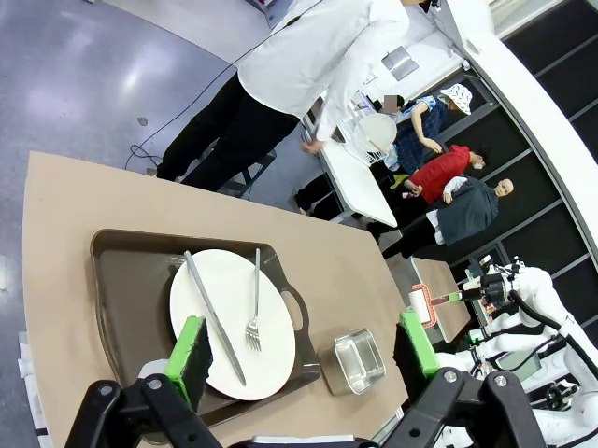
Point (x=486, y=248) is farther from the camera than the tray @ (x=132, y=281) by 3.60 metres.
In terms of distance to the camera, between point (x=277, y=276) and point (x=528, y=116) the larger belongs to point (x=528, y=116).
Relative to the camera, point (x=493, y=250) sits at a depth of 3.97 metres.
The tray @ (x=132, y=281) and point (x=141, y=157) are 1.46 metres apart.
